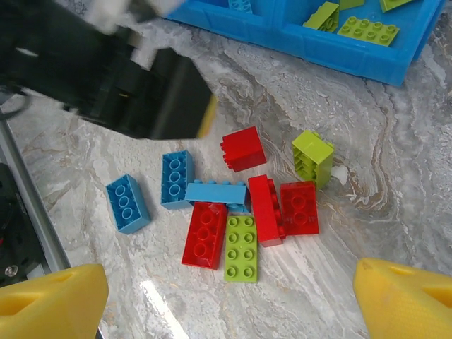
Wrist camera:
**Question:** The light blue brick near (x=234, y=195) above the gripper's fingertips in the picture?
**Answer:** yes

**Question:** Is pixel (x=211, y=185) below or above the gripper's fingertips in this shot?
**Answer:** above

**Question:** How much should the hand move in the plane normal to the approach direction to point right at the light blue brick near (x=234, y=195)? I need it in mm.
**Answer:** right: 7, then down: 67

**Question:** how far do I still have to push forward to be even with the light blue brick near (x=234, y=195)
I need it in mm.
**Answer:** 165

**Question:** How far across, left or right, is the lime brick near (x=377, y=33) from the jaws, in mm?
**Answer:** right: 183

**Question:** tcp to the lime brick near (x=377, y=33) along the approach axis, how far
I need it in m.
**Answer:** 0.301

